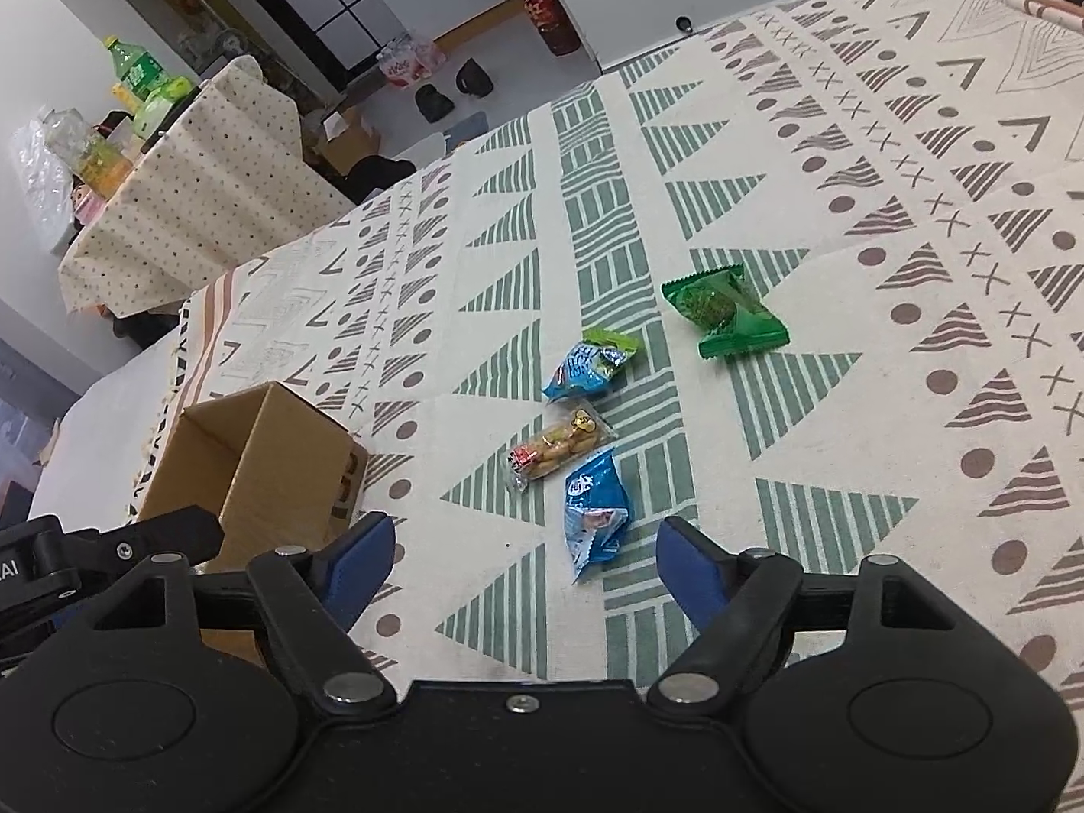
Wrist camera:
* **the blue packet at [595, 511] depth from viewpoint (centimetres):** 26
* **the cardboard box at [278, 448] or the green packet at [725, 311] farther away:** cardboard box
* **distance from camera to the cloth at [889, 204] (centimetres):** 29
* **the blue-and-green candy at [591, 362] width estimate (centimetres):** 3
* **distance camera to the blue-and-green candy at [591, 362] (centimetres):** 33
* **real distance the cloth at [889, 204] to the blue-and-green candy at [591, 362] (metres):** 0.22
